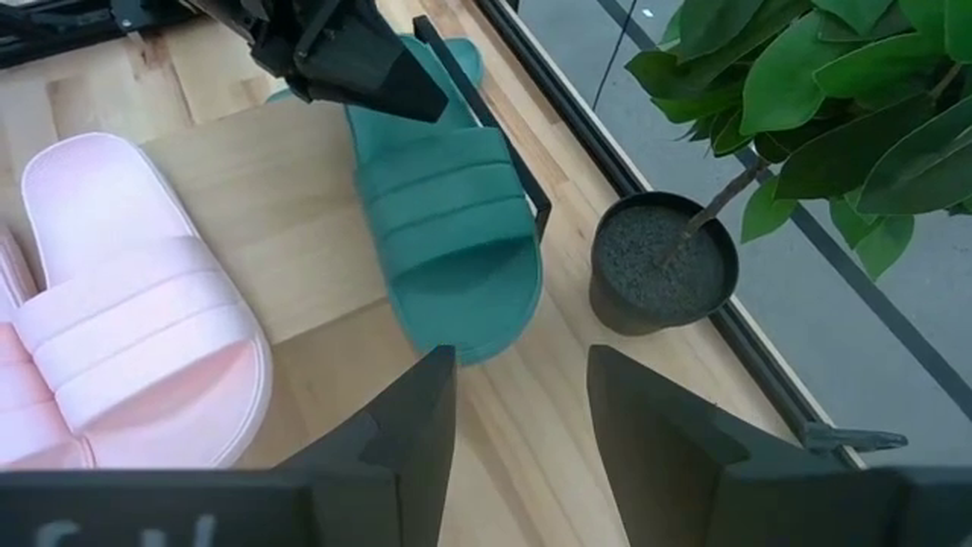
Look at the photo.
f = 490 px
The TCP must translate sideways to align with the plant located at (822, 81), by 84 mm to the right.
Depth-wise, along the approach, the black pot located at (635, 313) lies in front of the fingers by 272 mm.
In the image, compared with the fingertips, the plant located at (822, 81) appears higher.
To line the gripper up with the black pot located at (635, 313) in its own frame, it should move 116 mm to the right and 113 mm down.
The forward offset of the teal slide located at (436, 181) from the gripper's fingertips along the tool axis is 200 mm.
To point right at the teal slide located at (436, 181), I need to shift 37 mm to the left and 7 mm up.
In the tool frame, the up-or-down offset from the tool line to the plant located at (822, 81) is 59 mm up.
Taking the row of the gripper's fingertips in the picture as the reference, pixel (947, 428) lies below it.
